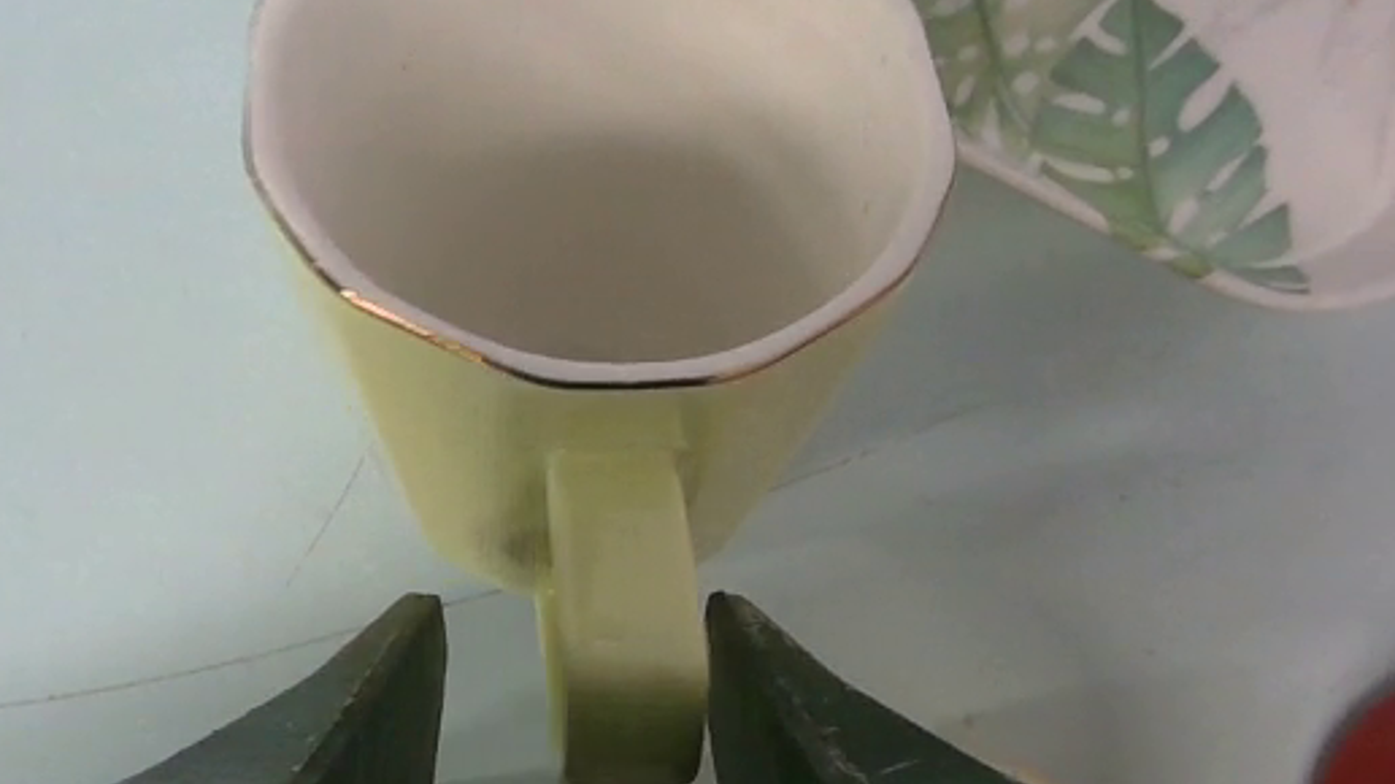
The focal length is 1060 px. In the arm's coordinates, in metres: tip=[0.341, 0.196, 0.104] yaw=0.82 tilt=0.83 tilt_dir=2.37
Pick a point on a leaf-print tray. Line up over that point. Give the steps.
Leaf-print tray: pixel (1182, 31)
Spot straight below the gripper: (571, 618)
Gap right in the image ≈ 0.133 m
Gap up in the image ≈ 0.113 m
Image right, in the arm's axes = (cos(yaw), sin(yaw)) = (cos(0.82), sin(0.82)) = (0.682, 0.731)
Image up, in the arm's axes = (-sin(yaw), cos(yaw)) = (-0.731, 0.682)
Move = gap right × image right + gap up × image up = 0.133 × (0.682, 0.731) + 0.113 × (-0.731, 0.682) = (0.008, 0.174) m
Target = tip + move = (0.341, 0.196) + (0.008, 0.174) = (0.349, 0.370) m
Length of the move = √(0.008² + 0.174²) = 0.174 m
Already lined up (within 0.02 m)? 0.174 ≥ 0.02, so no
